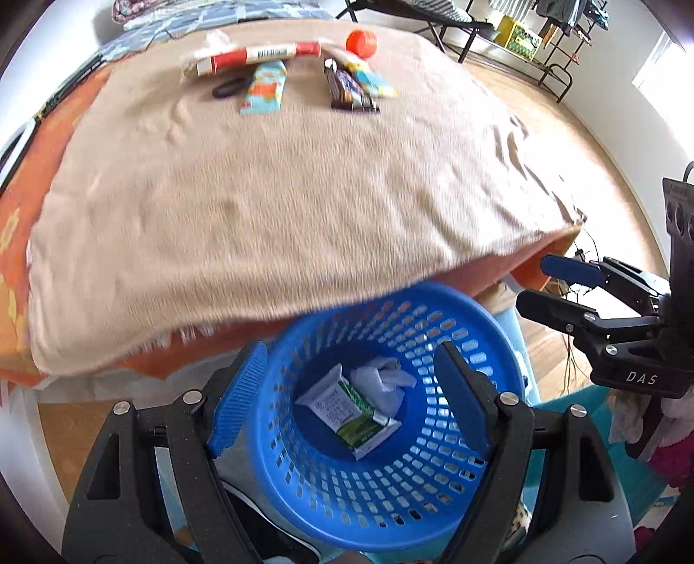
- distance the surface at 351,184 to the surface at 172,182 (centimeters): 13
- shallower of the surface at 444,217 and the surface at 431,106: surface at 444,217
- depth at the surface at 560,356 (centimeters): 50
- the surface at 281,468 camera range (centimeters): 17
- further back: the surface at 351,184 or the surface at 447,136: surface at 447,136
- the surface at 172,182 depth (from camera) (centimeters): 15
